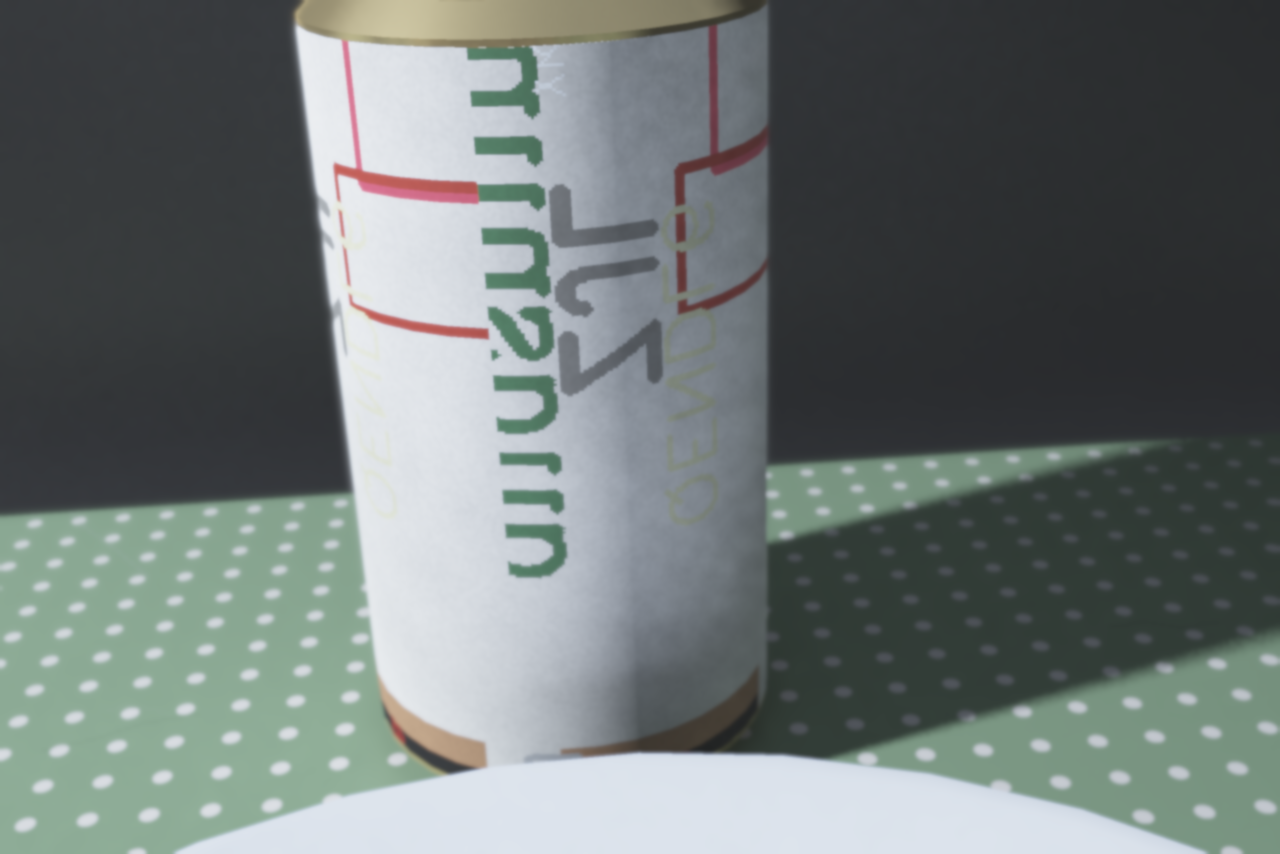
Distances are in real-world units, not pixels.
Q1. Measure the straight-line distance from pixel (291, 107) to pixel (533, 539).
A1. 17.2 centimetres

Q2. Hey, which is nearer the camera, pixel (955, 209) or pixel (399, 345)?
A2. pixel (399, 345)

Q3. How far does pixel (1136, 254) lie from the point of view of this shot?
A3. 37.0 centimetres

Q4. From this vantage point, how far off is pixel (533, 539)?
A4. 20.6 centimetres

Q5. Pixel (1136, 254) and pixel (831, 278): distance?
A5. 7.7 centimetres

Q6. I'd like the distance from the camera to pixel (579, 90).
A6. 18.1 centimetres

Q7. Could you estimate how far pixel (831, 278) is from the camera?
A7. 36.6 centimetres

